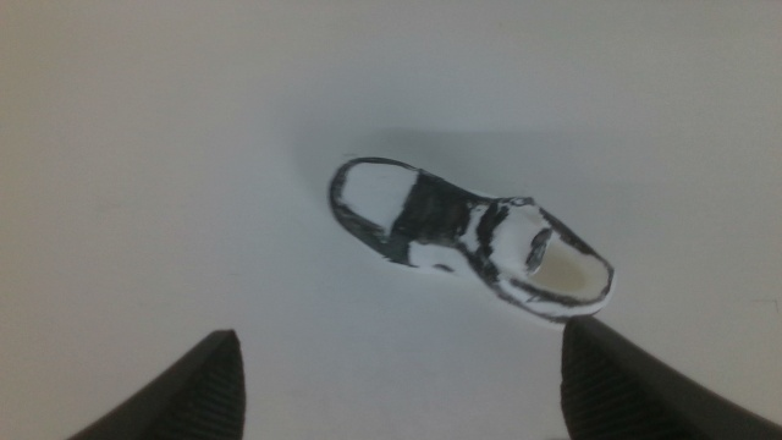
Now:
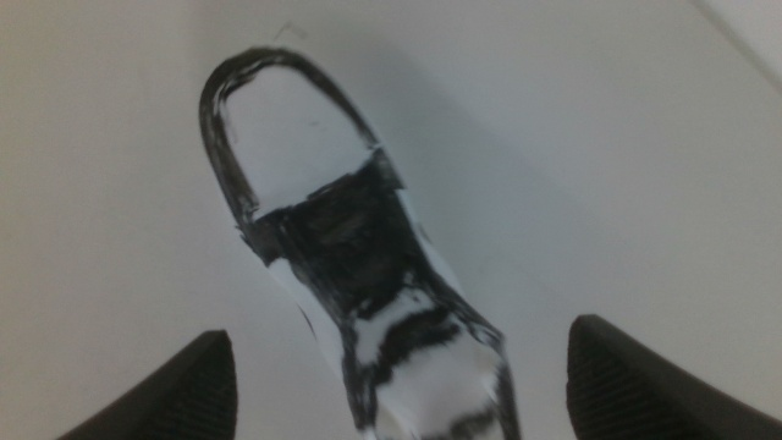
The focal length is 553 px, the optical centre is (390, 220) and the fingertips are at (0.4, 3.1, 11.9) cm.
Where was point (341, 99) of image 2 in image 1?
[387, 161]
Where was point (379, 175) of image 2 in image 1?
[427, 177]
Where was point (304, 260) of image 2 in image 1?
[420, 232]
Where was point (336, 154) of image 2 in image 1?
[402, 182]
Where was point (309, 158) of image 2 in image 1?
[390, 192]
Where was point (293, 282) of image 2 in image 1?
[423, 249]
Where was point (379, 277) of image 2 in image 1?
[457, 215]
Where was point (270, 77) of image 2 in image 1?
[353, 172]
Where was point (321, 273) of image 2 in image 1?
[430, 231]
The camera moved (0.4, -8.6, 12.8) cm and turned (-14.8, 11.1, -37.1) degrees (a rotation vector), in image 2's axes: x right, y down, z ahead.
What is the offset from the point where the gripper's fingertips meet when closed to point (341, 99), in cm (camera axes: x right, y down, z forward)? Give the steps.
Match in image 1: (387, 161)
Lens distortion: small
With the camera's turn undone = (387, 161) rotated by (14.8, -11.1, 37.1) degrees = (369, -7)
Parallax in y = -7 − 99 = -106 px
Pixels from centre = -7 − 220 = -227 px
Depth = (focal length × move down − pixels from centre × move ahead) / parallax = (553 × (-8.6) − (-227) × 12.8) / (-106) = (-4755.8 − (-2905.6)) / (-106) = -1850.2 / (-106) = 17.5 cm
Right of the camera = (x − centre x) × depth / focal length = (341 − 390) × 17.5 / 553 = -1.6 cm
Down from the camera = (y − centre y) × depth / focal length = (99 − 220) × 17.5 / 553 = -3.8 cm
From the fingertips = (right, down, depth) − fingertips = (-1.6, -3.8, 17.5) − (0.4, 3.1, 11.9) = (-2.0, -6.9, 5.6) cm
Is that point where the fingertips would close? no
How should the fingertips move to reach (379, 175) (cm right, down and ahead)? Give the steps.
Match in image 1: (427, 177)
Lens distortion: small
With the camera's turn undone = (427, 177) rotated by (14.8, -11.1, 37.1) degrees = (392, 36)
Parallax in y = 36 − 175 = -139 px
Pixels from centre = 36 − 220 = -184 px
Depth = (focal length × move down − pixels from centre × move ahead) / parallax = (553 × (-8.6) − (-184) × 12.8) / (-139) = (-4755.8 − (-2355.2)) / (-139) = -2400.6 / (-139) = 17.3 cm
Right of the camera = (x − centre x) × depth / focal length = (379 − 390) × 17.3 / 553 = -0.3 cm
Down from the camera = (y − centre y) × depth / focal length = (175 − 220) × 17.3 / 553 = -1.4 cm
From the fingertips = (right, down, depth) − fingertips = (-0.3, -1.4, 17.3) − (0.4, 3.1, 11.9) = (-0.7, -4.5, 5.4) cm
Is that point where the fingertips would close? no
